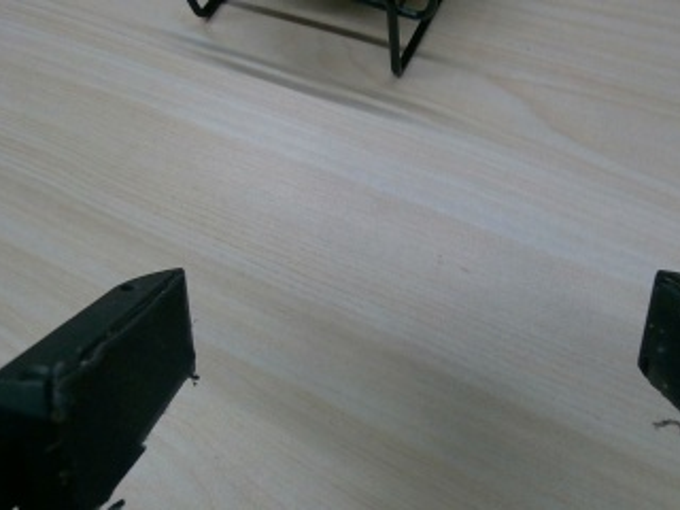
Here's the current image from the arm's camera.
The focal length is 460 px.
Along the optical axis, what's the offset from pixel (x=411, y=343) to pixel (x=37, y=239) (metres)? Pixel (x=37, y=239) is farther by 0.044 meters.
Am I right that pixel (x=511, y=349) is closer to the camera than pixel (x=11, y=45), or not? yes
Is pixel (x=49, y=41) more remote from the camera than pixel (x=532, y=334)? yes
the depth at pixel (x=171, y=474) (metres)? 0.163 meters.
